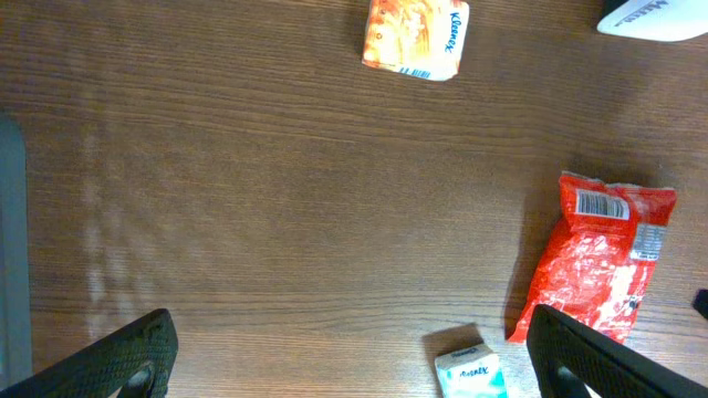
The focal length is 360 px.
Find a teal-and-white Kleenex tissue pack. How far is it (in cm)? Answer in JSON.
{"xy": [468, 368], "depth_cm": 31.1}
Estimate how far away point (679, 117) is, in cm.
32.4
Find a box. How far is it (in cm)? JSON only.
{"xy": [416, 28], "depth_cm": 26.7}
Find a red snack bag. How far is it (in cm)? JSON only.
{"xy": [601, 255], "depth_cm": 29.9}
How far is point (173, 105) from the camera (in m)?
0.29
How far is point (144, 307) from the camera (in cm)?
30.8
